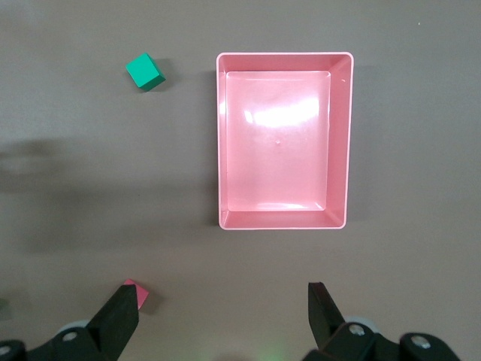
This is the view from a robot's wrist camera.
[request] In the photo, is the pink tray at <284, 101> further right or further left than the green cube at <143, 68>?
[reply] right
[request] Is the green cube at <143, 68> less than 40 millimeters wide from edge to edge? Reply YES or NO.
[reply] NO
